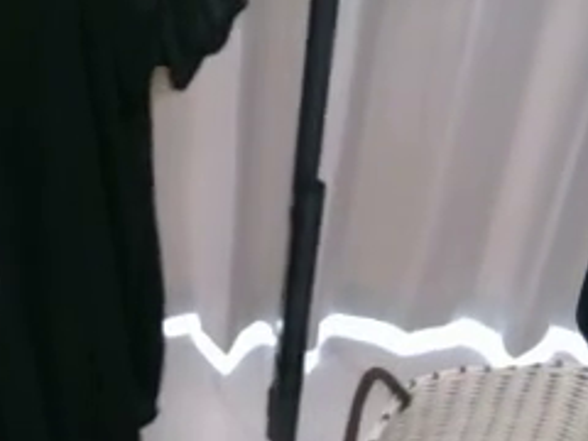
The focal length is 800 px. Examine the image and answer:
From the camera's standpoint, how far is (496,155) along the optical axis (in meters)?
1.49

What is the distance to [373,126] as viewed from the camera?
1420 mm

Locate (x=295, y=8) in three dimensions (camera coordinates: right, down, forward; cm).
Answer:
(-0.2, -33.3, 127.6)

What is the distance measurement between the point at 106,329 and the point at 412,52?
0.83 metres

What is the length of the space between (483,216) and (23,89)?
114.5 cm

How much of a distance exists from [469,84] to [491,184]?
0.22 meters

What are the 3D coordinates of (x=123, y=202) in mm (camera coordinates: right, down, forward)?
(-156, -17, 711)

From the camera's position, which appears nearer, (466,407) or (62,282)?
(62,282)

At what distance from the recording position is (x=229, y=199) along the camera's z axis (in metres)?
1.46

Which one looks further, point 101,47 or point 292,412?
point 292,412

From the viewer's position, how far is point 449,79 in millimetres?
1389

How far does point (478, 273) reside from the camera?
1.64 meters

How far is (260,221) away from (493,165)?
442mm

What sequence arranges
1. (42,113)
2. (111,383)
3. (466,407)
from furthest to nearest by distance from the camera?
(466,407)
(111,383)
(42,113)

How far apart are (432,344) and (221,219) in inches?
20.83

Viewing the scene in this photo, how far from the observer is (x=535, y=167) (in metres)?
1.49

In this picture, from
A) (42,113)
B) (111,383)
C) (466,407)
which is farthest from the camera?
(466,407)

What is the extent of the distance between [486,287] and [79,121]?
3.933 feet

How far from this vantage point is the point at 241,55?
1.31 metres

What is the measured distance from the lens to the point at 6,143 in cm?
57.2

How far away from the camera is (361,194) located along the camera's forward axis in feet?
4.92

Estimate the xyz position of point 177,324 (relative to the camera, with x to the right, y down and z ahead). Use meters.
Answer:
(-0.241, 0.213, 1.597)
